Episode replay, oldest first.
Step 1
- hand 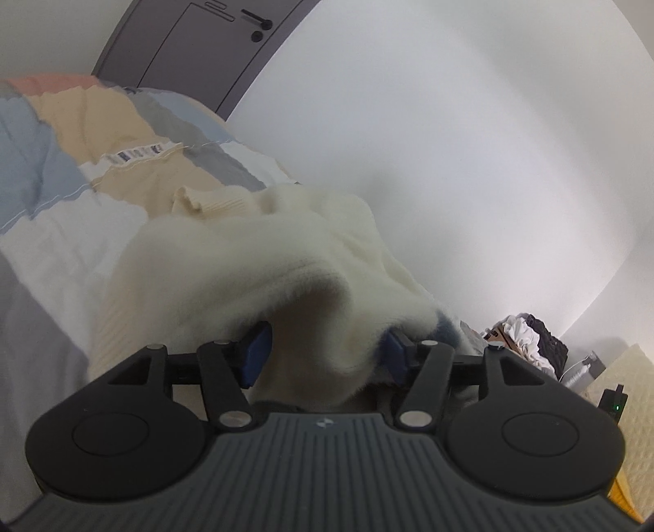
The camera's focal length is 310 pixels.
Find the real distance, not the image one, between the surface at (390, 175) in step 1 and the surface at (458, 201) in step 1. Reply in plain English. Measured point to point, the surface at (390, 175) in step 1 and the surface at (458, 201) in step 1 are 32 cm apart.
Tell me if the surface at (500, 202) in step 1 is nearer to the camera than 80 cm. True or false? False
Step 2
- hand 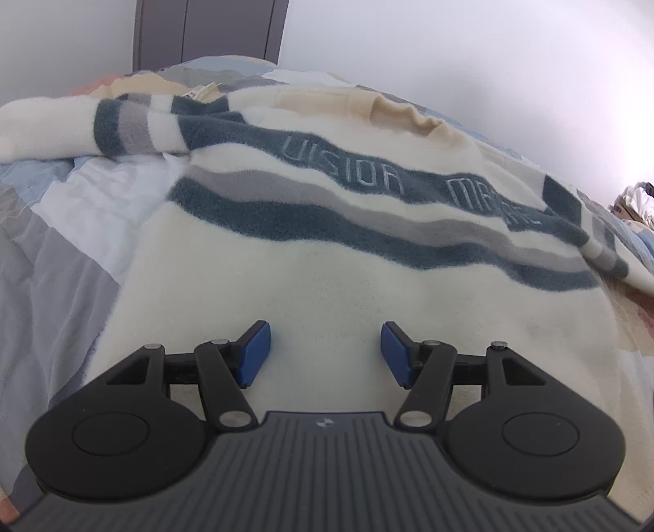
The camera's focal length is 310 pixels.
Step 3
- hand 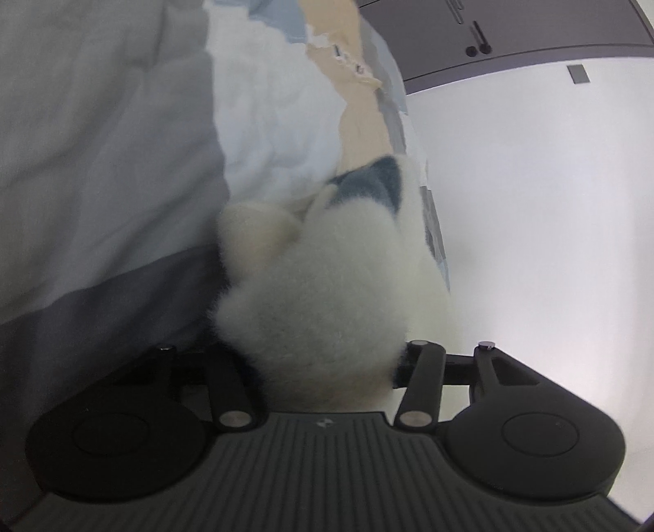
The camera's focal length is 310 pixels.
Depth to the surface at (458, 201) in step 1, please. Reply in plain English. From where the picture was taken, the surface at (458, 201) in step 1 is about 122 cm away.
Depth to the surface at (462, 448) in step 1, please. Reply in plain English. The estimated depth of the surface at (462, 448) in step 1 from the camera is 5 cm.
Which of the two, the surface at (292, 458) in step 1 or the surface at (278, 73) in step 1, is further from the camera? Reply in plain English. Of the surface at (292, 458) in step 1 and the surface at (278, 73) in step 1, the more distant from the viewpoint is the surface at (278, 73) in step 1.
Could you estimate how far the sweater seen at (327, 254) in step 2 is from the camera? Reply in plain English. The camera's distance to the sweater seen at (327, 254) in step 2 comes out to 19 cm.
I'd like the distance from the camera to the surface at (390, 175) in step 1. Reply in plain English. From the lens, the surface at (390, 175) in step 1 is about 121 cm away.
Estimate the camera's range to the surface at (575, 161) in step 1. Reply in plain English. The distance from the camera to the surface at (575, 161) in step 1 is 107 cm.
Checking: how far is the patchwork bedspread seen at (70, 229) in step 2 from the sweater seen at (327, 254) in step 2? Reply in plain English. Between the patchwork bedspread seen at (70, 229) in step 2 and the sweater seen at (327, 254) in step 2, the distance is 21 cm.
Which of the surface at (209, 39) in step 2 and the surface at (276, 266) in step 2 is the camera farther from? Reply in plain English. Of the surface at (209, 39) in step 2 and the surface at (276, 266) in step 2, the one farther from the camera is the surface at (209, 39) in step 2.
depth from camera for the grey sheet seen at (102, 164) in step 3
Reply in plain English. Relative to the camera, the grey sheet seen at (102, 164) in step 3 sits at a depth of 9 cm.
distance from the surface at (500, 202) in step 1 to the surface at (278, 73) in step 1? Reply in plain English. The Euclidean distance from the surface at (500, 202) in step 1 to the surface at (278, 73) in step 1 measures 110 cm.
